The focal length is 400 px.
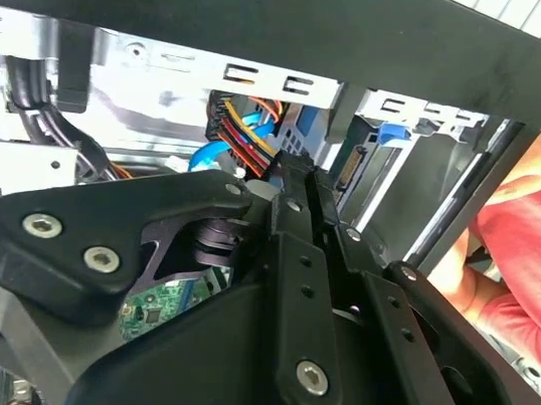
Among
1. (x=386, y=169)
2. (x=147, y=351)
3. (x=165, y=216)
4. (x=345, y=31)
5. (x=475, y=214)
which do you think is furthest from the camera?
(x=475, y=214)

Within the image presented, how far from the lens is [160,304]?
16.89 inches

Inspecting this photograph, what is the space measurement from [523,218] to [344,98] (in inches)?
24.93

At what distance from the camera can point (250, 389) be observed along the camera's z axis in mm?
64

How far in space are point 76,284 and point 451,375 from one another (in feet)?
0.284

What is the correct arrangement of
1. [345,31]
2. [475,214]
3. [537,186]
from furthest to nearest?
[537,186], [475,214], [345,31]

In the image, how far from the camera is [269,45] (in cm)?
12.3

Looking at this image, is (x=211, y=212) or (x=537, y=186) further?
(x=537, y=186)

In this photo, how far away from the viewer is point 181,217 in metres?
0.095

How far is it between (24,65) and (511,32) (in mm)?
178

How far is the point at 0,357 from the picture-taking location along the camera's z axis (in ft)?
0.239

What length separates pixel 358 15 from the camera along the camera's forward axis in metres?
0.128

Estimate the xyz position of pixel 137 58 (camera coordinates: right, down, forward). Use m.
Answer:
(-0.038, -0.041, 0.113)

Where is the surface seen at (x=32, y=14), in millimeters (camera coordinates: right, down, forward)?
(-58, -46, 97)

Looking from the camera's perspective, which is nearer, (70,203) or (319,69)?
(70,203)

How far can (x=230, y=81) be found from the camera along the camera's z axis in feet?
0.423

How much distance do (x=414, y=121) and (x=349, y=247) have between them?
0.322ft

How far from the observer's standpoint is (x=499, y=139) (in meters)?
0.208

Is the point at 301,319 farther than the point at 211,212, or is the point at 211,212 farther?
the point at 211,212

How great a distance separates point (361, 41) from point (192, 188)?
0.256ft

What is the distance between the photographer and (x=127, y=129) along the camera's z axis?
0.307m

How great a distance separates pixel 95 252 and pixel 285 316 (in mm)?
36

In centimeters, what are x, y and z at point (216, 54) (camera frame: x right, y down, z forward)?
(-1.6, -4.5, 12.0)
